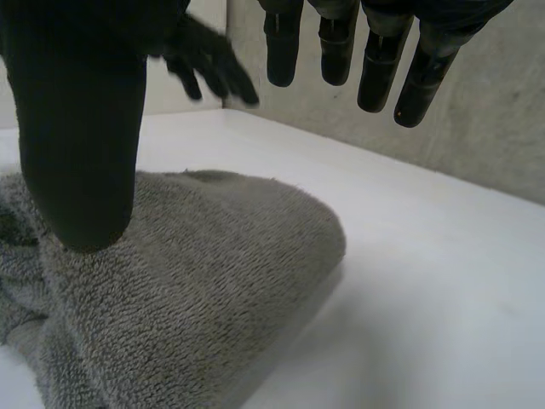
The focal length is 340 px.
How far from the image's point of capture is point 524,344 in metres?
0.23

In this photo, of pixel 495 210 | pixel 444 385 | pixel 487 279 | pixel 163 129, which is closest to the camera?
pixel 444 385

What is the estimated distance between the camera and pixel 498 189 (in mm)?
563

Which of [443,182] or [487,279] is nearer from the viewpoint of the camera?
[487,279]

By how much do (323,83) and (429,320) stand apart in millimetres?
598

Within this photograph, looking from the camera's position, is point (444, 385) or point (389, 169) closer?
point (444, 385)

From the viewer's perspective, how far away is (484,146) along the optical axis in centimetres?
56.1

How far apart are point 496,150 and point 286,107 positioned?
0.45 meters

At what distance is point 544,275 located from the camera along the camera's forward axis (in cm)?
32.5

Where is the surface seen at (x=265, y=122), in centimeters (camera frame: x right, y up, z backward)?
(-1.0, 19.6, -83.1)

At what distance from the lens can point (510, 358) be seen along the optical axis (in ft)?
0.73

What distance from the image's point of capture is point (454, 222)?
0.41 m

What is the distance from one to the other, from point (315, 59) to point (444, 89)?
0.28 m

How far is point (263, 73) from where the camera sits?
33.01 inches

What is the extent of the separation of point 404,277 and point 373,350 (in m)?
0.09

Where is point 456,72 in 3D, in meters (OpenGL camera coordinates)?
(0.316, 0.219, -0.561)

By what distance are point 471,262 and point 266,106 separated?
648 mm

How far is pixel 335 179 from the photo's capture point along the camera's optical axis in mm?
506

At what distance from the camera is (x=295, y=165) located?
1.813ft

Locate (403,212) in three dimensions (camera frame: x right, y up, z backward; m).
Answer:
(0.164, -0.013, -0.412)

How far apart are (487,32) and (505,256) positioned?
378 millimetres

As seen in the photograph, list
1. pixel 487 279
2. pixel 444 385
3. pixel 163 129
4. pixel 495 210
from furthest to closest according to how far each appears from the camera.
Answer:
1. pixel 163 129
2. pixel 495 210
3. pixel 487 279
4. pixel 444 385

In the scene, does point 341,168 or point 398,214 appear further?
point 341,168
